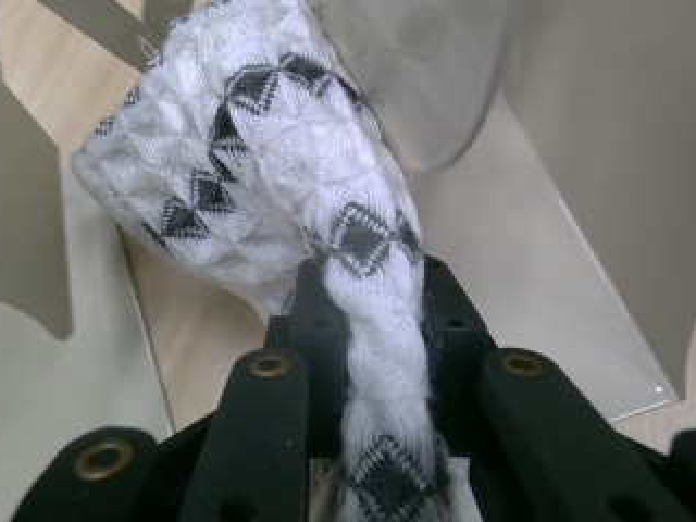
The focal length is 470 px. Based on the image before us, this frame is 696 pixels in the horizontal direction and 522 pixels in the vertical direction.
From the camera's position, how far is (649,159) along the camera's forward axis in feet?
0.469

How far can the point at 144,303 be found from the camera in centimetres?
16.1

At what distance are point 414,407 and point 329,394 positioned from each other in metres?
0.014

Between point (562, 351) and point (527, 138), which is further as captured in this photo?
point (527, 138)

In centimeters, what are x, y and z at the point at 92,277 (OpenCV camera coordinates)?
(-9.2, 0.6, 16.5)

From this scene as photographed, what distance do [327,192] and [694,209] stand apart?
0.357 ft

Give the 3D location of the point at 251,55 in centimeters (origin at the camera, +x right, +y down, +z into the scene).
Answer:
(-1.9, -4.0, 9.1)

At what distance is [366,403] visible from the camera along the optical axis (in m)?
0.078

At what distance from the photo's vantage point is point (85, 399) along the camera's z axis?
0.147 metres

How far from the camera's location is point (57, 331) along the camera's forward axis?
0.157m

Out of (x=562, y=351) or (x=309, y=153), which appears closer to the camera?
(x=309, y=153)

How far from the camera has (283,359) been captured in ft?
0.239

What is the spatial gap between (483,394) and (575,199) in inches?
4.87

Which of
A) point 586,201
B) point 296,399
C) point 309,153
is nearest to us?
point 296,399

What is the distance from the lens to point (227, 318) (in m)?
0.159

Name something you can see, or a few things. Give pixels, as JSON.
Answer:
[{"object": "white knitted cloth", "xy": [264, 164]}]

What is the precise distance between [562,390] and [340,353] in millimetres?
34

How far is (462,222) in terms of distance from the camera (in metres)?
0.173
